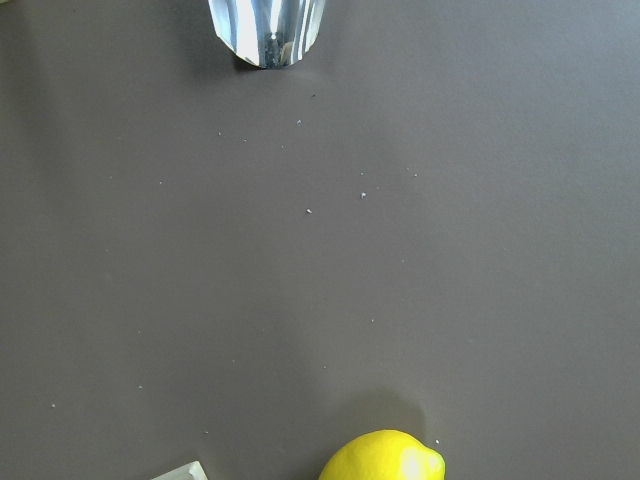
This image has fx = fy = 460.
Query: Between the point at [36, 269] and the point at [339, 401], what's the distance? (Unit: inches) Answer in a sentence.
Result: It comes to 9.4 inches.
Query: What's the distance from my viewpoint to the point at [47, 52]? (Unit: inches) Tell me briefly.
Result: 13.2 inches from the camera.
Query: 8 inches: is the point at [495, 102] farther than that from the camera?
Result: yes
Query: What depth would a depth sensor at the camera report for the point at [435, 209]? (Unit: inches) Answer in a sentence.
Result: It's about 12.6 inches away.
Query: How far is the point at [495, 102] to the point at [435, 209]? (Unit: inches) Tell me briefly.
Result: Close to 3.3 inches.
Query: Work out how far the point at [164, 159] is from the camera's viewpoint. (Unit: inches) Answer in a sentence.
Result: It's 13.0 inches away.
